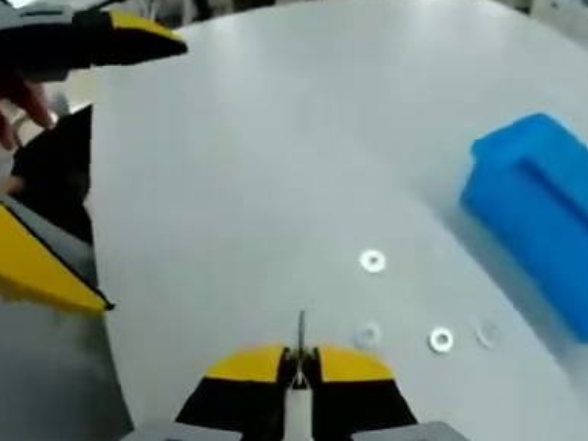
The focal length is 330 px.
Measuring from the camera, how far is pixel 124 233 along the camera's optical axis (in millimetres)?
226

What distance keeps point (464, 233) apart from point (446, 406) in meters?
0.12

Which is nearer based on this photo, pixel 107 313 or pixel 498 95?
pixel 107 313

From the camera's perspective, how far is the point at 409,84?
0.34 m

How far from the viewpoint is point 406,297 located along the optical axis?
0.19m

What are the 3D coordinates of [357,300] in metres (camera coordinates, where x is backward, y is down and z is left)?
(-0.189, 0.049, -0.038)

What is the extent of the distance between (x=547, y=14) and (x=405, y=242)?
8.702ft

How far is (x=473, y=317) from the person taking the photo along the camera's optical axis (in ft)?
0.57

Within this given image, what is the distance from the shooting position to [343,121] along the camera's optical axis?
300 millimetres

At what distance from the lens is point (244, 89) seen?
0.35 metres

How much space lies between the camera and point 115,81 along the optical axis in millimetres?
399

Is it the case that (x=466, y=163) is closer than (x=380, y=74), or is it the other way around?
(x=466, y=163)

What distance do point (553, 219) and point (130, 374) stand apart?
12.92 inches

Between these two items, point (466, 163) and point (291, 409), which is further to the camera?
point (466, 163)

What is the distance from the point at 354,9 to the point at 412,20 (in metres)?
0.12

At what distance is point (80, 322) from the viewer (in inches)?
7.08

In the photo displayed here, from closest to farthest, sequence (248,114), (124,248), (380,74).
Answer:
(124,248), (248,114), (380,74)

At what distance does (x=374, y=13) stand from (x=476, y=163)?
0.51 metres

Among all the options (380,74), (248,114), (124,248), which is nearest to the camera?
(124,248)

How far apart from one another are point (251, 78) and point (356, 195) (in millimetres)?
217

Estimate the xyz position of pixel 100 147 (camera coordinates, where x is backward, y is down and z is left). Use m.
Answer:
(-0.296, -0.072, 0.207)

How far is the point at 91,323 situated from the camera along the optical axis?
18.3 centimetres

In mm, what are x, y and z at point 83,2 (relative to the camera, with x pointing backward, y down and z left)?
(-482, -464, 472)
